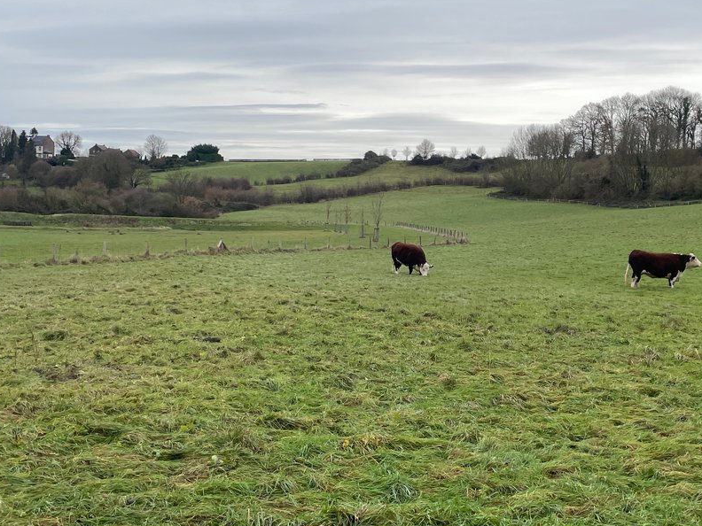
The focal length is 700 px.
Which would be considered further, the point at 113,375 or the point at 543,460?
the point at 113,375

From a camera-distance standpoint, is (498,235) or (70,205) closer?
(498,235)

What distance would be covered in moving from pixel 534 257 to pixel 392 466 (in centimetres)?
2685

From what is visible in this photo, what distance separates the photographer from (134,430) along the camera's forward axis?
8.49 meters

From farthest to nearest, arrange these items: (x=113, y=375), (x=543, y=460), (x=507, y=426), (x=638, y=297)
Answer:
(x=638, y=297) → (x=113, y=375) → (x=507, y=426) → (x=543, y=460)

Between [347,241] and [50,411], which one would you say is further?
[347,241]

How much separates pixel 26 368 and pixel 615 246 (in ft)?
100

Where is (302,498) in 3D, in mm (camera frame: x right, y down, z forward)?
(-414, 2106, 6333)

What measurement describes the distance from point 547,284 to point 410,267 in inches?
245

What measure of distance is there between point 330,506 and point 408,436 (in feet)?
7.21

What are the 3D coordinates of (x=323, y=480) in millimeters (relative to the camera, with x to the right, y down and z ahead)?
(-240, 2082, 6746)

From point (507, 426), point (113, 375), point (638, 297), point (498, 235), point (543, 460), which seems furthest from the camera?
point (498, 235)

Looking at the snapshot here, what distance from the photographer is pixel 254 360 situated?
40.6 feet

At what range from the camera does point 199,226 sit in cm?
7396

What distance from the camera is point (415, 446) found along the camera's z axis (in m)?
7.80

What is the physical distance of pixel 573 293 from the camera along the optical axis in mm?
20418

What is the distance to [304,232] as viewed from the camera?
66276 millimetres

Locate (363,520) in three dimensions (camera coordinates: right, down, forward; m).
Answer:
(0.12, 2.11, 5.74)

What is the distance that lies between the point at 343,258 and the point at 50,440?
2906cm

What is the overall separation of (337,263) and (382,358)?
21.3 m

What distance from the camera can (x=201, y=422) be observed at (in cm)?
875

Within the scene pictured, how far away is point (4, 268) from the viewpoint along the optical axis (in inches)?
1267

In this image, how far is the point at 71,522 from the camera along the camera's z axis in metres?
6.04
